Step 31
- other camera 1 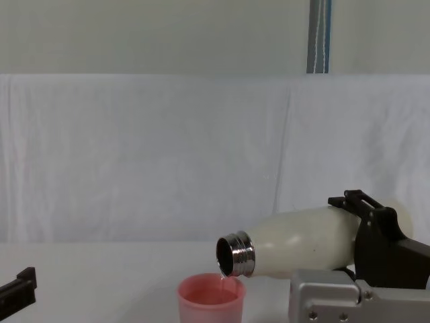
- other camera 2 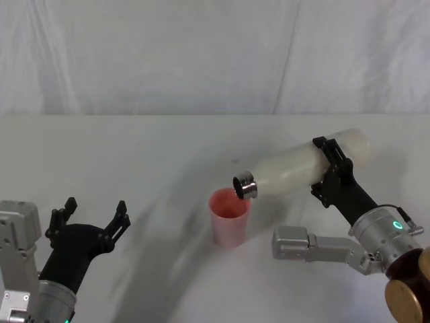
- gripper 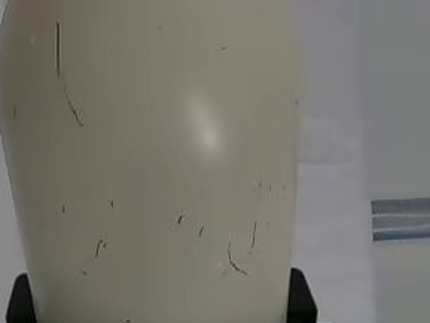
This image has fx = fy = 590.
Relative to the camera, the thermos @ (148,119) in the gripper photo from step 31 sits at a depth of nine centimetres.
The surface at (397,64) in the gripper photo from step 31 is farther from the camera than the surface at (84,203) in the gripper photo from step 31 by sixty-two centimetres.
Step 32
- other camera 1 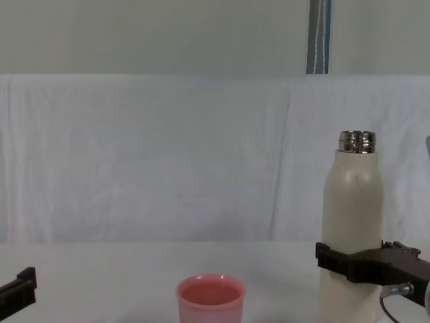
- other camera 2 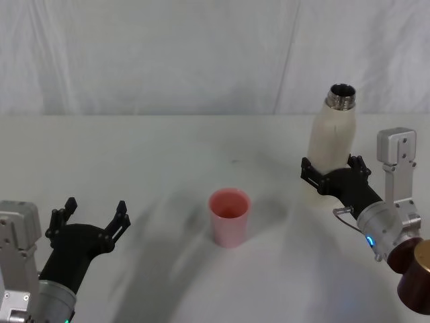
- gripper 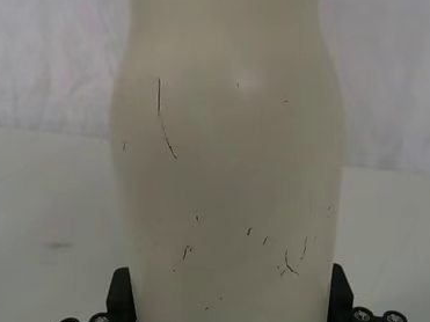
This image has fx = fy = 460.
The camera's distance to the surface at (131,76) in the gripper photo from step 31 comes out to nine centimetres.
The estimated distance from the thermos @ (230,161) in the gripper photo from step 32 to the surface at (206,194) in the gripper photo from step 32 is one centimetre.
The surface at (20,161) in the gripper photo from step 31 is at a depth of ten centimetres.
